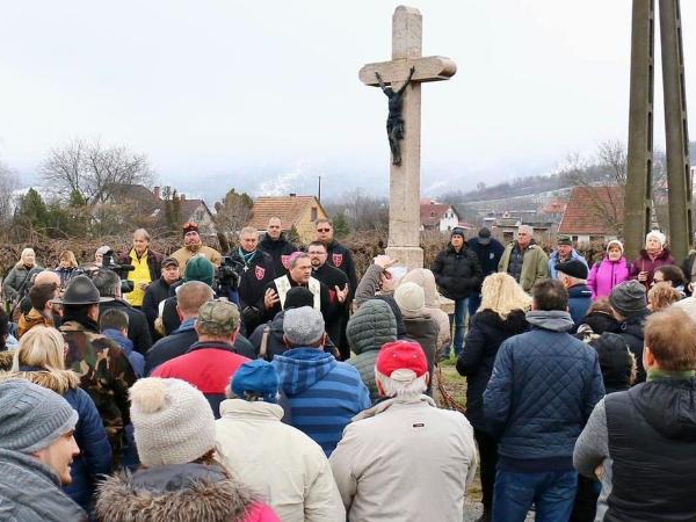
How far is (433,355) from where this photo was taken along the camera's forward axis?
18.5 feet

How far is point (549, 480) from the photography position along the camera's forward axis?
4.41m

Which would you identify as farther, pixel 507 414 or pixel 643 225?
pixel 643 225

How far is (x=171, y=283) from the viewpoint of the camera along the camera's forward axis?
7579mm

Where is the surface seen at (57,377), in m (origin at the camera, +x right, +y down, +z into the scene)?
(-1.12, 0.45, 3.20)

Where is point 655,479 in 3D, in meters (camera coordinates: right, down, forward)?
(1.20, 0.85, 3.16)

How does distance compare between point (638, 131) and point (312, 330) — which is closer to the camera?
point (312, 330)

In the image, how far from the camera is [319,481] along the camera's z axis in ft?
9.60

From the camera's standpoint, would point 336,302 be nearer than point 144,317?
No

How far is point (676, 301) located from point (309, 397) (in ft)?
9.87

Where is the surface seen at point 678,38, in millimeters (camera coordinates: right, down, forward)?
(4548, -3062, 11215)

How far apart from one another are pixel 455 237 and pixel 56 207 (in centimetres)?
1982

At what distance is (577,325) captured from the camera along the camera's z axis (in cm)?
662

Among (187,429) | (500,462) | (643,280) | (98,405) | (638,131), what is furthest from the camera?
(638,131)

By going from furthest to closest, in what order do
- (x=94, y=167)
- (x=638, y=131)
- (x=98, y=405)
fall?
1. (x=94, y=167)
2. (x=638, y=131)
3. (x=98, y=405)

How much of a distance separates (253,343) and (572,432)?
2103 mm

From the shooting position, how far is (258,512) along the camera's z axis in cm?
219

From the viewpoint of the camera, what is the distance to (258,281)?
7780mm

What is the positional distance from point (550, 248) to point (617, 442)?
19.9 metres

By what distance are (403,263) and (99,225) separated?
65.7ft

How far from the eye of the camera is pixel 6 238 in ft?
71.1

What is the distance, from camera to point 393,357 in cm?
336

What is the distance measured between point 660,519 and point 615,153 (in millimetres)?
48574
